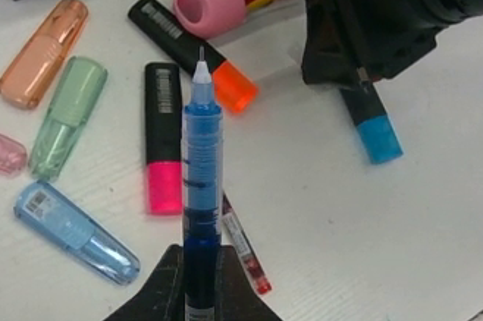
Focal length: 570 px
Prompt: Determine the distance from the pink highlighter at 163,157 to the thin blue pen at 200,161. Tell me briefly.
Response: It comes to 0.240 meters.

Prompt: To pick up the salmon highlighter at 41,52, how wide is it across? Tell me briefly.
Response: I'd put it at 0.025 meters.

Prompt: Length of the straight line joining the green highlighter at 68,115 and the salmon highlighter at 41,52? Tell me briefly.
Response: Just about 0.045 meters.

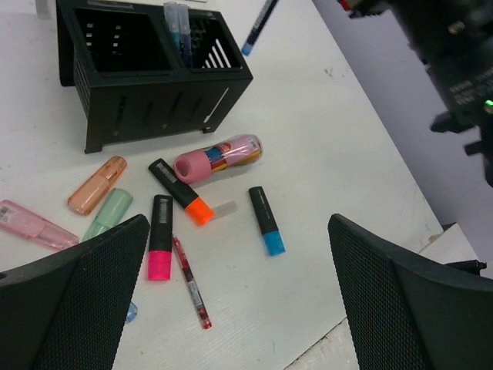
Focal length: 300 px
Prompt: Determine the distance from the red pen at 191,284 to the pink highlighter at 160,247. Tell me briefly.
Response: It comes to 0.059 meters.

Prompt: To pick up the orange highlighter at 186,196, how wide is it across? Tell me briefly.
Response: I'd put it at 0.025 meters.

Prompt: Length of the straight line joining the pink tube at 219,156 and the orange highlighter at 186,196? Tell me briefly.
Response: Just about 0.071 meters.

